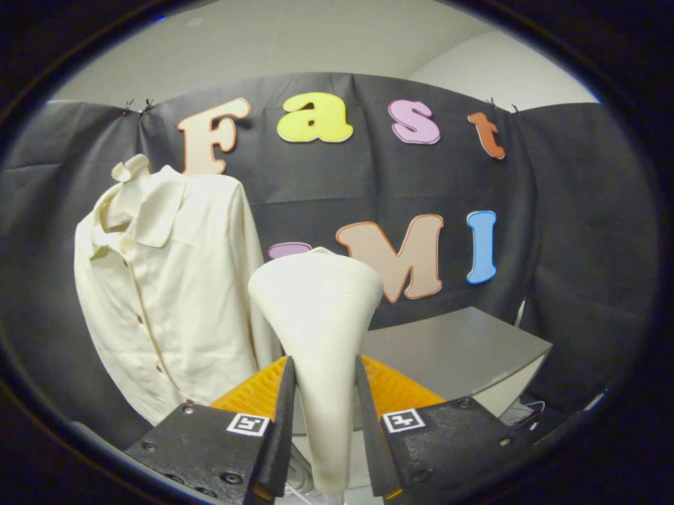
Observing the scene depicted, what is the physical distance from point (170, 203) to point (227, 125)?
49.3 centimetres

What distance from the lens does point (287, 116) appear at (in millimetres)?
572

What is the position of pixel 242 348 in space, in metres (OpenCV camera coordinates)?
(-0.130, 0.153, 0.267)

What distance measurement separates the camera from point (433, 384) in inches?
11.76

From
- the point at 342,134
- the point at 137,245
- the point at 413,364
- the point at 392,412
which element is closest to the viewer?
the point at 392,412

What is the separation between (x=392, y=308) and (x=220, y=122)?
89.6 cm

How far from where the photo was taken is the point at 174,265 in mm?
250

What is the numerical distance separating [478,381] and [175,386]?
0.525m

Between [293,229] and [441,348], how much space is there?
1.707ft

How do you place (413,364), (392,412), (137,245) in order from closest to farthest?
(392,412) < (137,245) < (413,364)

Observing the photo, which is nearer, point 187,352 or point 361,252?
point 187,352

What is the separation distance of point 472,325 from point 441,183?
504mm

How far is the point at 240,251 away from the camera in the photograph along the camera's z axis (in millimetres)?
290

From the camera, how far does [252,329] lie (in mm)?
294

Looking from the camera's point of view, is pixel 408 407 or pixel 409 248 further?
pixel 409 248

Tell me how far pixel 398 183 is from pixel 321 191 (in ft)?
0.771

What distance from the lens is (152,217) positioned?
0.241 meters

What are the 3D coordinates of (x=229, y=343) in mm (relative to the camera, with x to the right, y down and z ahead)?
(-147, 143, 261)

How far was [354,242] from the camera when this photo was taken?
0.650 metres

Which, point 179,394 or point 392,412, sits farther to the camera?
point 179,394

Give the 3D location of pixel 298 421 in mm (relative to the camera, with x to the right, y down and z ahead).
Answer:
(-55, 293, 243)

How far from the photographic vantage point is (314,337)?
12.9cm

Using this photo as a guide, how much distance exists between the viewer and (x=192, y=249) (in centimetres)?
25.7
